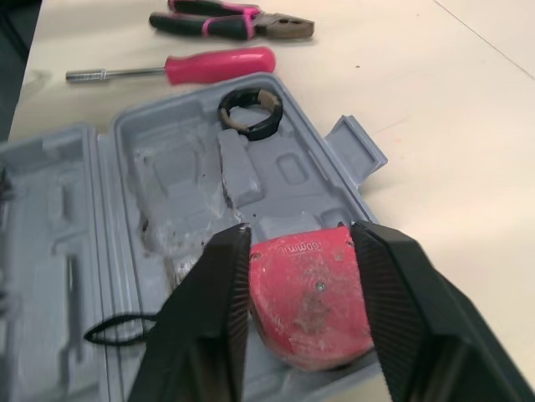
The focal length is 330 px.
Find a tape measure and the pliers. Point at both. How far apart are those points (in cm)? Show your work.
Tape measure: pixel (310, 285), depth ≈ 14.3 cm
Pliers: pixel (234, 21), depth ≈ 29.8 cm
Difference across the image ≈ 20.8 cm
Depth difference = 29.8 - 14.3 = 15.5 cm
Straight-line distance = √(difference across the image² + depth difference²) = √(20.8² + 15.5²) = 25.9 cm
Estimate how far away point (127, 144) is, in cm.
22.2
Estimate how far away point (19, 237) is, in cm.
18.7
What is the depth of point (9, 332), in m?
0.16
